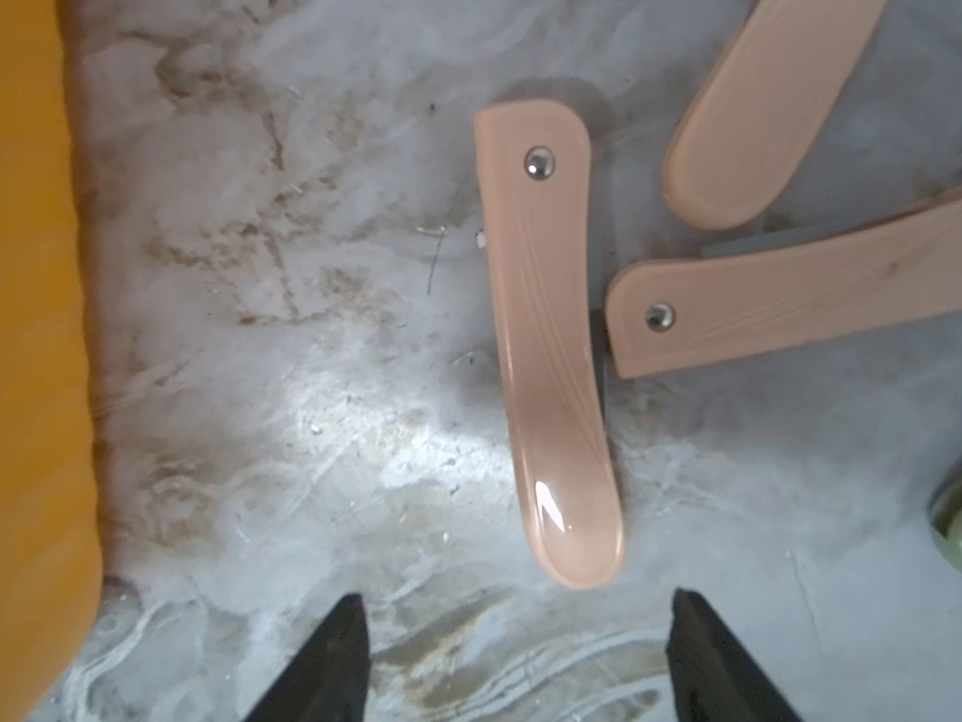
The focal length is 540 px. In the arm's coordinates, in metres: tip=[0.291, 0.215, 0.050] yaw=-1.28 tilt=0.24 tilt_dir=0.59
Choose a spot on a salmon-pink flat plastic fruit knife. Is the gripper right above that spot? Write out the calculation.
Salmon-pink flat plastic fruit knife: at (550, 353)
Where the gripper would land: (535, 529)
Offset right in the picture ≈ 0.003 m
Offset up in the picture ≈ 0.038 m
Picture right, in the arm's axes = (cos(yaw), sin(yaw)) = (cos(-1.28), sin(-1.28)) = (0.287, -0.958)
Picture up, in the arm's axes = (-sin(yaw), cos(yaw)) = (0.958, 0.287)
Move = offset right × picture right + offset up × picture up = 0.003 × (0.287, -0.958) + 0.038 × (0.958, 0.287) = (0.037, 0.008) m
Target = tip + move = (0.291, 0.215) + (0.037, 0.008) = (0.328, 0.223) m
Length of the move = √(0.037² + 0.008²) = 0.038 m
Lined up (within 0.02 m)? 0.038 ≥ 0.02, so no
